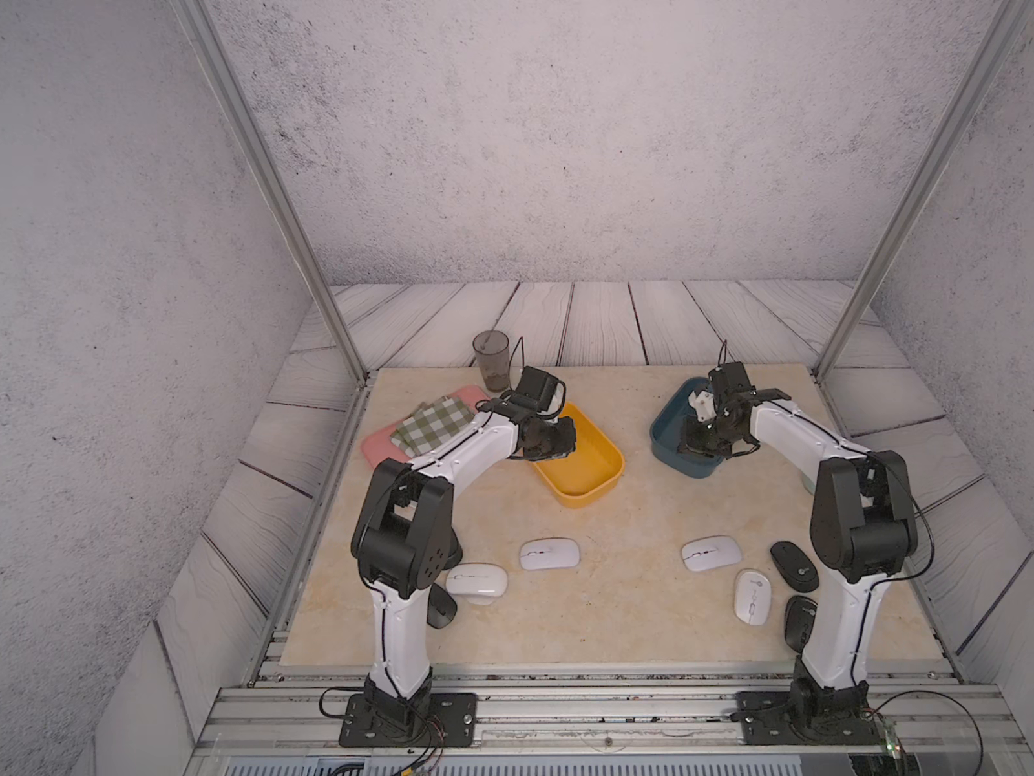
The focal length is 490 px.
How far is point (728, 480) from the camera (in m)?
1.030
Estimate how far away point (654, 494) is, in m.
1.015
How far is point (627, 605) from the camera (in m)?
0.864
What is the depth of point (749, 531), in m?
0.959
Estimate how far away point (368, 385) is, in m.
1.252
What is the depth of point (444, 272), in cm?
106.8
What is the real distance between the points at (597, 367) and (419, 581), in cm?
83.0
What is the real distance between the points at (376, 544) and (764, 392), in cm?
58.5
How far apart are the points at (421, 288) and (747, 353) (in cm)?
81.0
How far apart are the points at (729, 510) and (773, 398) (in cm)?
34.2
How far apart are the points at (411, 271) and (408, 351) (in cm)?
23.9
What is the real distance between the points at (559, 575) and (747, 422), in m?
0.436
